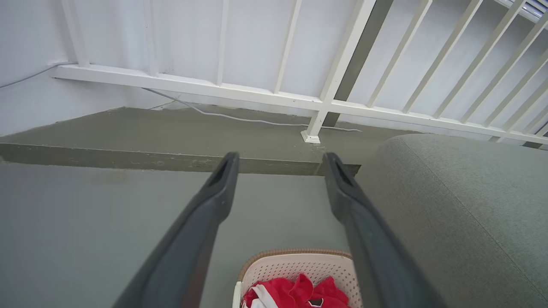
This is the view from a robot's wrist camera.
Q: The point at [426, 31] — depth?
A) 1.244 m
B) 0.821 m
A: B)
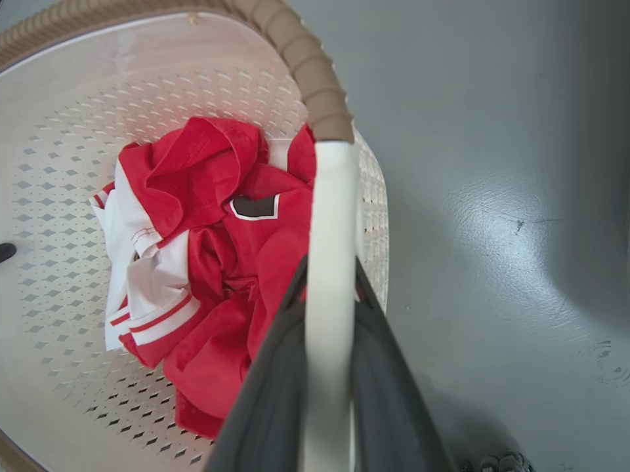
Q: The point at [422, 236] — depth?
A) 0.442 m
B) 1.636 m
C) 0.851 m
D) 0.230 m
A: D)
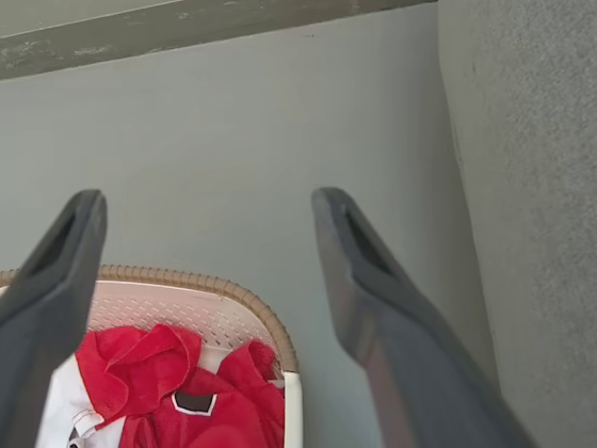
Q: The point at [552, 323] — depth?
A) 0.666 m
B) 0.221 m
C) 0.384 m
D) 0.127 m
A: B)
